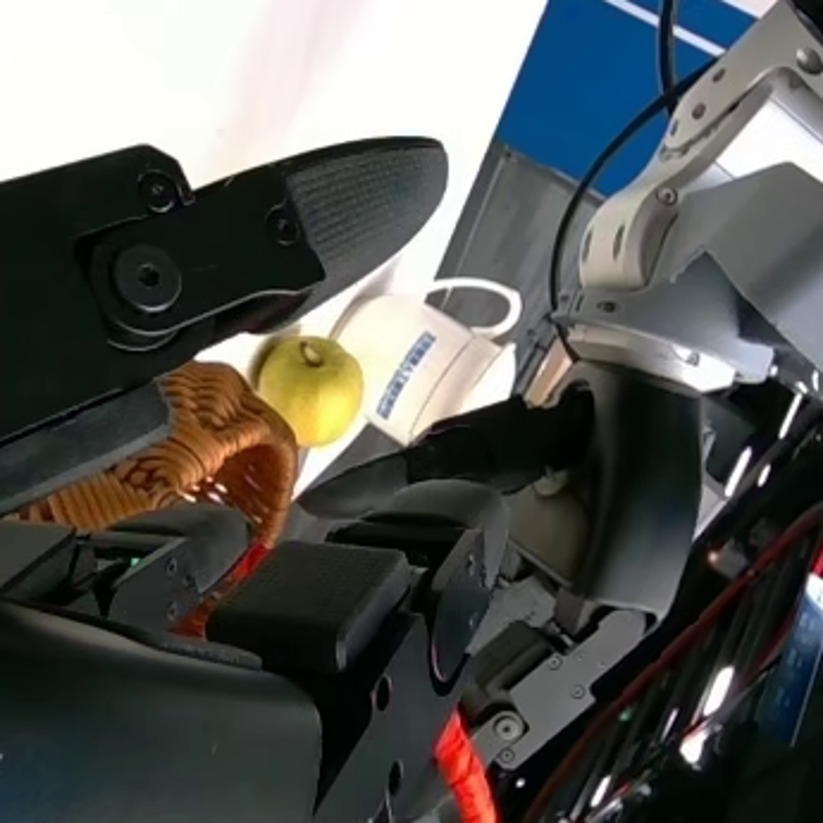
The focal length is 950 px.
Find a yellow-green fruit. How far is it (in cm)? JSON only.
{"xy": [308, 375], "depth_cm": 48.4}
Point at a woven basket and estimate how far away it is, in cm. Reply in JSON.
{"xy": [230, 452], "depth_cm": 23.5}
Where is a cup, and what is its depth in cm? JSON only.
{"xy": [437, 368], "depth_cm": 54.5}
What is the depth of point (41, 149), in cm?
28.7
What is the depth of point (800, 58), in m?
0.316
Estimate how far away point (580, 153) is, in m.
1.189
